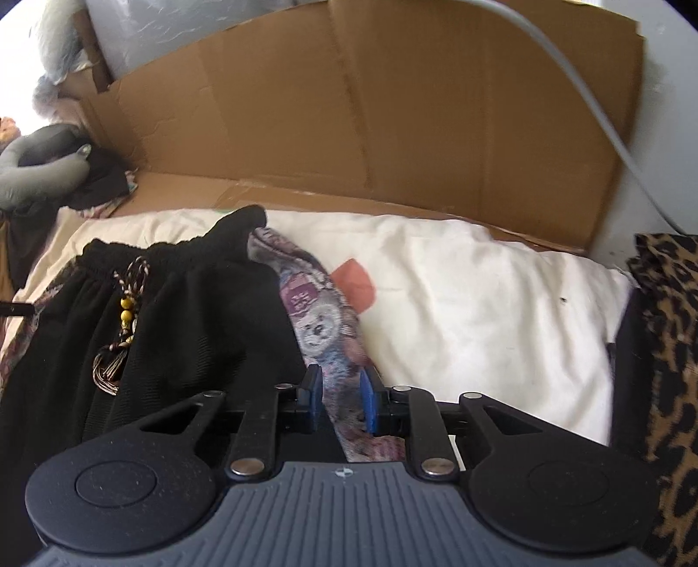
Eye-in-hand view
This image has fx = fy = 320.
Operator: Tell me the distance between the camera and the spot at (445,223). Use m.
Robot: Approx. 0.254 metres
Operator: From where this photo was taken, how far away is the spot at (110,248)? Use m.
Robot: Approx. 0.322 metres
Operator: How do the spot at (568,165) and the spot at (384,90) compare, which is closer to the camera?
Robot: The spot at (568,165)
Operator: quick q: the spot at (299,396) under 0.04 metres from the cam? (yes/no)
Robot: No
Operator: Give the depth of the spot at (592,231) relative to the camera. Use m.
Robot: Approx. 0.215 metres
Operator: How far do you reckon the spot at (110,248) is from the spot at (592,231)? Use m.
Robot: Approx. 0.506 metres
